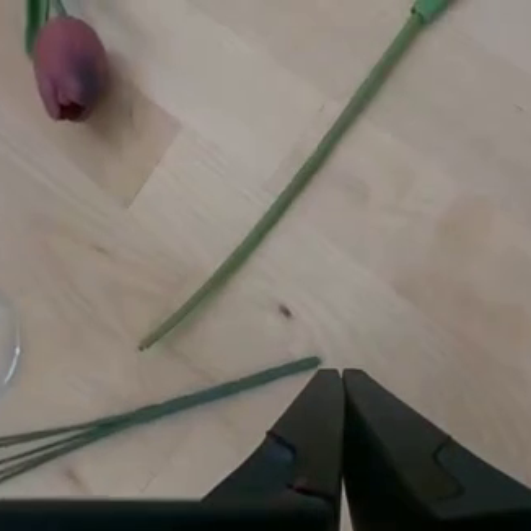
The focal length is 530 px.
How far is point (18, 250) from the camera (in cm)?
26.5
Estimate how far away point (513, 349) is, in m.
0.190
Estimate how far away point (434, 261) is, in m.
0.201
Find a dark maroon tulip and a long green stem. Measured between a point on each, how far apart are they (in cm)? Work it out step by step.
Dark maroon tulip: at (72, 72), depth ≈ 22.7 cm
Long green stem: at (206, 292), depth ≈ 22.9 cm
Offset in the image plane ≈ 11.2 cm
Depth offset = 22.9 - 22.7 = 0.2 cm
Distance = sqrt(offset in the image plane^2 + depth offset^2) = sqrt(11.2^2 + 0.2^2) = 11.2 cm
